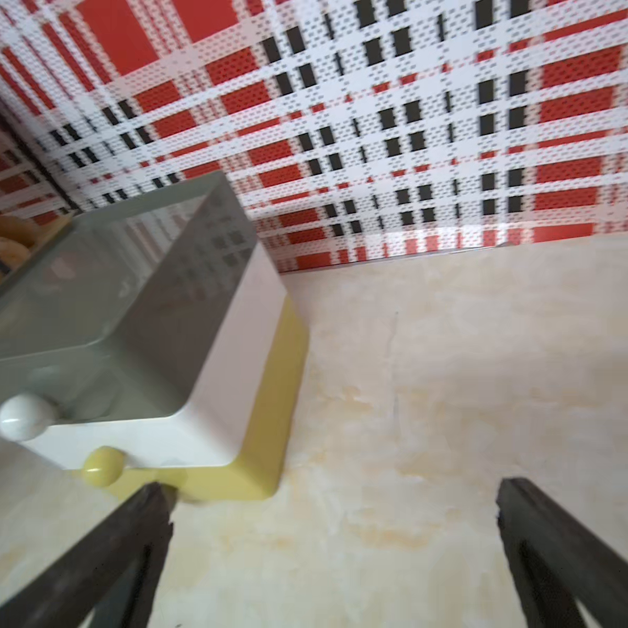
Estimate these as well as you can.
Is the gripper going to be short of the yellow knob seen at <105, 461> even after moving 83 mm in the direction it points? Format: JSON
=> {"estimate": true}
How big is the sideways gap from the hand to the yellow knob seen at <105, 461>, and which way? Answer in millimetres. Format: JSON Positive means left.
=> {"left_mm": 176}
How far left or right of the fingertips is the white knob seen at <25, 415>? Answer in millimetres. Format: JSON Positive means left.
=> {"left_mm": 199}
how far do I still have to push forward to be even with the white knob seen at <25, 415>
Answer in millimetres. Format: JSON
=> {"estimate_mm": 110}
